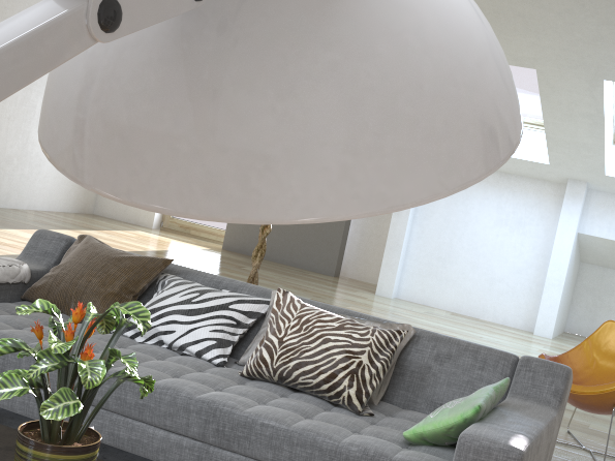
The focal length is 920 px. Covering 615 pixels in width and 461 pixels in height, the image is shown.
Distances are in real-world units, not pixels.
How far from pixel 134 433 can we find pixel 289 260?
8.50m

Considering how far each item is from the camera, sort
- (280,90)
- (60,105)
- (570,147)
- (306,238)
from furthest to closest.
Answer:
(306,238), (570,147), (60,105), (280,90)

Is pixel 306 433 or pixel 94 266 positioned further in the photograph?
pixel 94 266

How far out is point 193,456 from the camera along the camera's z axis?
3064 mm

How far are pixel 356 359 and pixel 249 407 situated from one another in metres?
0.45

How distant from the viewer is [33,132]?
1180cm

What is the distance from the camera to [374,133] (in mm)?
245

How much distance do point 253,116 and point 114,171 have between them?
44 mm

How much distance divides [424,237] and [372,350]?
718cm

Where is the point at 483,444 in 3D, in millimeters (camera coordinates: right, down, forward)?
(521, 636, 2678)

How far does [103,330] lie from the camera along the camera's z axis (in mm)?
2337

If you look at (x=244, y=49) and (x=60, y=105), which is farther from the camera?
(x=60, y=105)

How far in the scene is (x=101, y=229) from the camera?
1138 cm

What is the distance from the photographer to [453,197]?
10.3m

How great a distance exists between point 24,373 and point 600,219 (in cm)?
833

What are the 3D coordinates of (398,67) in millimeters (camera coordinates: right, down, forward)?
(25, -44, 249)

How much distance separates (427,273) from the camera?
1038 centimetres

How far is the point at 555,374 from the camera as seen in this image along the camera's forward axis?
338 centimetres

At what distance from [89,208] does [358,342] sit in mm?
10339

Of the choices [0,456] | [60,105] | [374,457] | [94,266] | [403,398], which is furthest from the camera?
[94,266]

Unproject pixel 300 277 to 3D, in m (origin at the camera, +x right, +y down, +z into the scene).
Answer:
(-0.08, 0.54, 10.61)

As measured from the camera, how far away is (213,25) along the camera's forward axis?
0.81 ft

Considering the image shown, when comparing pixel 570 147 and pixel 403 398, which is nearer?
pixel 403 398
